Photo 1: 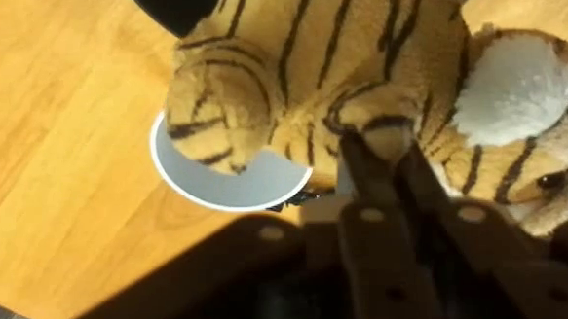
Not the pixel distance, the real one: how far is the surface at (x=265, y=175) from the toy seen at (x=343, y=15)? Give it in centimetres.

19.8 cm.

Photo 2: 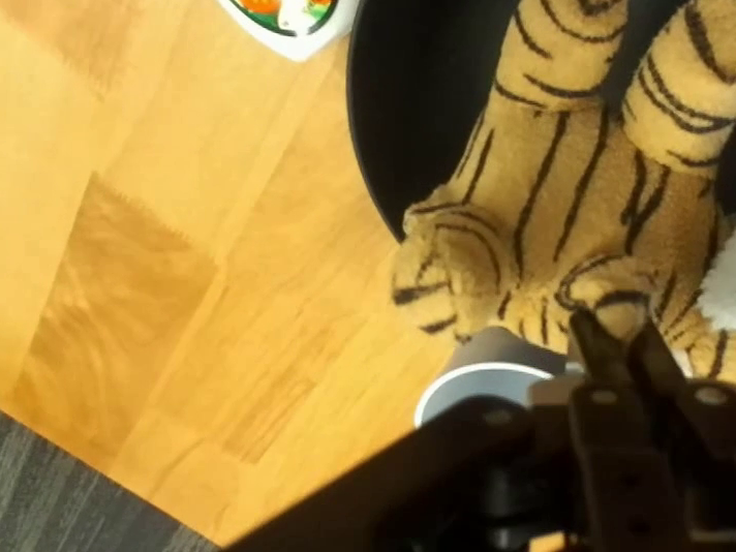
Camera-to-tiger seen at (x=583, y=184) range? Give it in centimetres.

16.3 cm.

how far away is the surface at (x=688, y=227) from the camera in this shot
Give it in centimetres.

16.2 cm.

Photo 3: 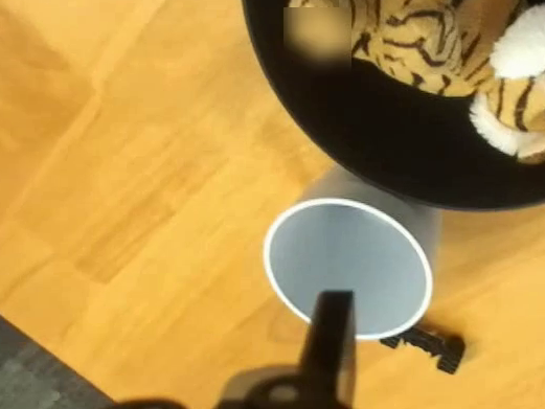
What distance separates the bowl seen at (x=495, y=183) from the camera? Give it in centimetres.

31.8 cm.

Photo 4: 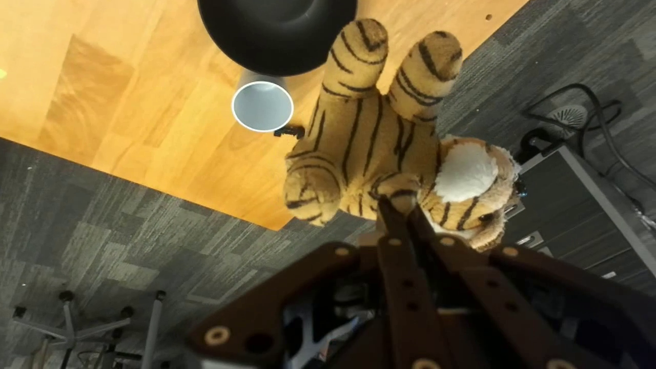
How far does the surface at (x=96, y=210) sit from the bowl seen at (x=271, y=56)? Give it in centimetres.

171.3 cm.

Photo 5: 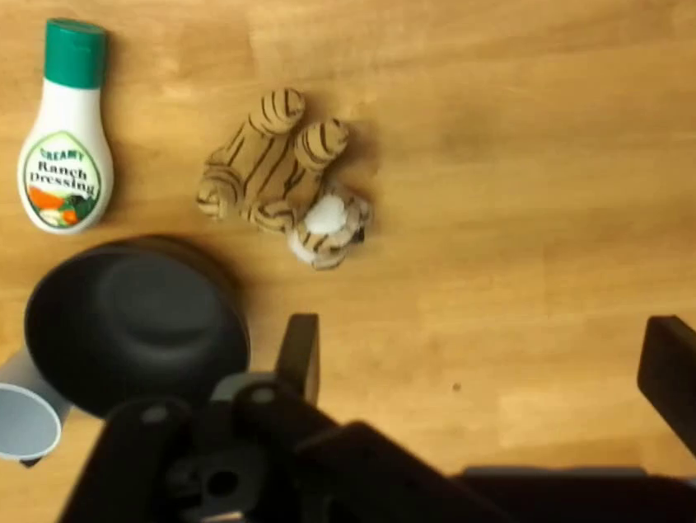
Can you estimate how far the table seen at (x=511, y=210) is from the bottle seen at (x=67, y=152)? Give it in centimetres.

33.6 cm.

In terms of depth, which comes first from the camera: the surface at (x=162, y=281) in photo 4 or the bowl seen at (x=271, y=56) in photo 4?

The bowl seen at (x=271, y=56) in photo 4.

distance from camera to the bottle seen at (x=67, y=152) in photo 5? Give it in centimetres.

42.7 cm.

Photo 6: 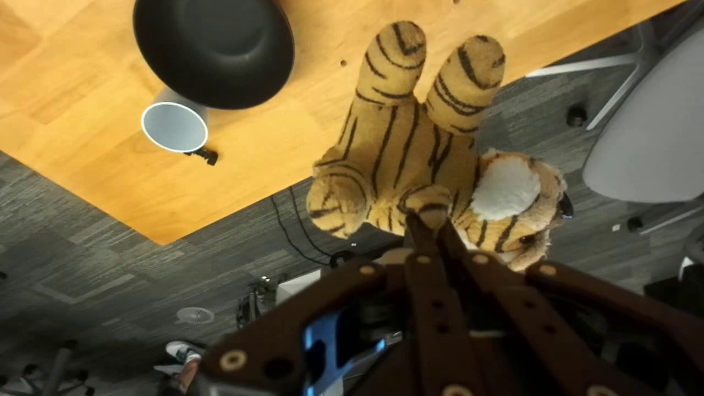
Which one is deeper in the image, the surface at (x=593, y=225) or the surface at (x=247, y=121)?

The surface at (x=593, y=225).

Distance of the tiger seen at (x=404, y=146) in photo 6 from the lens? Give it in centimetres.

17.0 cm.

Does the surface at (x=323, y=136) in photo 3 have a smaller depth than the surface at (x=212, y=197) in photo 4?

Yes.

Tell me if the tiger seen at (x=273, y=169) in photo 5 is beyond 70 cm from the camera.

No.

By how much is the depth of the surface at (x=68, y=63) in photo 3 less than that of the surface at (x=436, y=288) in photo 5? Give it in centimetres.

7.8 cm.

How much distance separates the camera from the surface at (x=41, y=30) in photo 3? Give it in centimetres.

44.0 cm.

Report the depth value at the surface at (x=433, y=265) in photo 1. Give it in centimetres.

13.2 cm.

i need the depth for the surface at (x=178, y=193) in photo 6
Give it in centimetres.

71.4 cm.

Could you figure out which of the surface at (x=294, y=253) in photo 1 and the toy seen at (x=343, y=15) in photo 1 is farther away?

The toy seen at (x=343, y=15) in photo 1.

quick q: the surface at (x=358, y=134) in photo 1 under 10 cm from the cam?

No.

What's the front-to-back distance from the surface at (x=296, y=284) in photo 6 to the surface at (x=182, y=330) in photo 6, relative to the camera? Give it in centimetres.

43.0 cm.

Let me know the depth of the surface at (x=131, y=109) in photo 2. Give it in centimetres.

37.2 cm.

